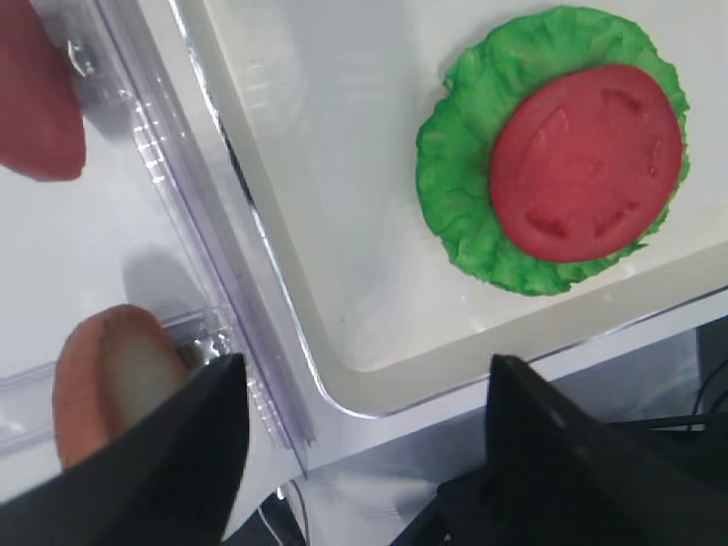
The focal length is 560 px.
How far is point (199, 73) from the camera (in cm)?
21.2
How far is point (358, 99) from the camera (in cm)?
23.1
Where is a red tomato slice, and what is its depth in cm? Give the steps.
Position in the image: (587, 162)
Endpoints: (494, 206), (678, 124)
Span in the image = sqrt((678 - 494)^2 + (206 - 124)^2) = 201 px
True span: about 8.1 cm
Distance from the camera = focal length * true span / span in the image = 560 * 8.1 / 201 = 22.6 cm
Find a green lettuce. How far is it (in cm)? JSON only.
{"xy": [537, 48], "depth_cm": 21.9}
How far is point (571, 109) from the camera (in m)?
0.22
